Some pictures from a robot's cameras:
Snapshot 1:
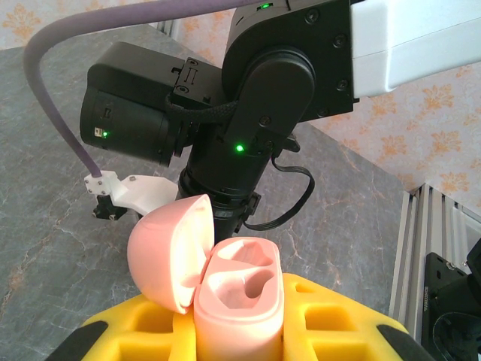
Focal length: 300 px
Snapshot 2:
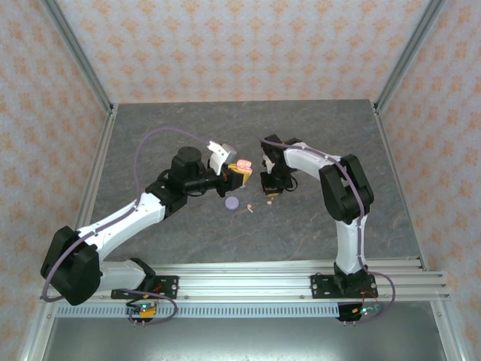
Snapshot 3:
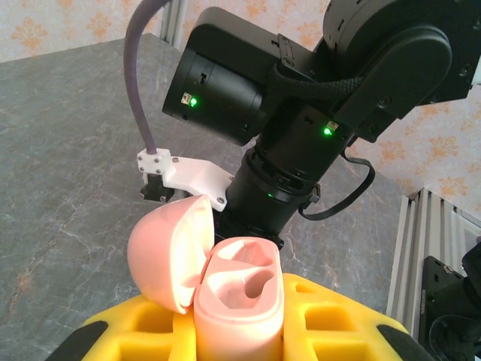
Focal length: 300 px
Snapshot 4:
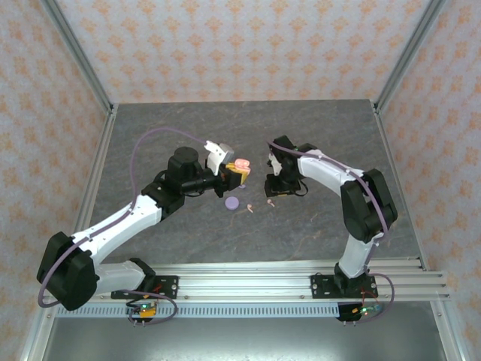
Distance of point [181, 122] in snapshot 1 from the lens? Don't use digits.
eighteen centimetres

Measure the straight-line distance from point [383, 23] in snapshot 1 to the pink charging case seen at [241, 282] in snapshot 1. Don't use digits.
thirteen centimetres

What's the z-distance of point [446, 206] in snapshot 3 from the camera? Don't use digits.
sixty-three centimetres

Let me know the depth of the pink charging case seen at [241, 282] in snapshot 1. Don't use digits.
seven centimetres

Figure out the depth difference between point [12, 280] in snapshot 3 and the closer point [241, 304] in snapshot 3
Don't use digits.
twenty-one centimetres

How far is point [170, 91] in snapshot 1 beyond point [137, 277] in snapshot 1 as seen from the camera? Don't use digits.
ten centimetres

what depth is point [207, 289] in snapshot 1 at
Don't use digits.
seven centimetres

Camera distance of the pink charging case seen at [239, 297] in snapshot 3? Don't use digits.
seven centimetres

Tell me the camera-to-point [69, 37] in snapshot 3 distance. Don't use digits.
fifty-seven centimetres

